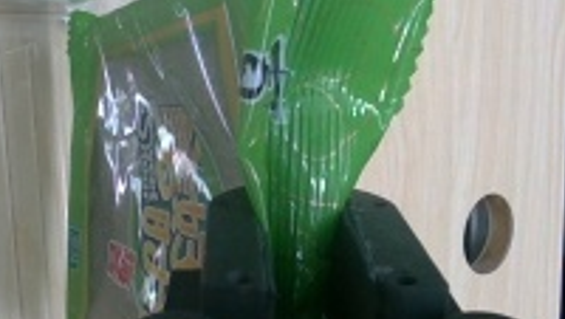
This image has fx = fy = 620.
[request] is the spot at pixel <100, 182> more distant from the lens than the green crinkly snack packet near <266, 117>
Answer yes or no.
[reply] Yes.
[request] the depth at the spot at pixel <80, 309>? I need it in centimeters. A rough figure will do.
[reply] 19
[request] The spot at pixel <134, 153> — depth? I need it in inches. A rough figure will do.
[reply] 6
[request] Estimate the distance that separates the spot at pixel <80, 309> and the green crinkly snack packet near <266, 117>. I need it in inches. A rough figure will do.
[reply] 5
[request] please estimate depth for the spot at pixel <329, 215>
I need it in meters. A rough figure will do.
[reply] 0.09
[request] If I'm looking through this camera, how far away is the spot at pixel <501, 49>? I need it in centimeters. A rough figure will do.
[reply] 37
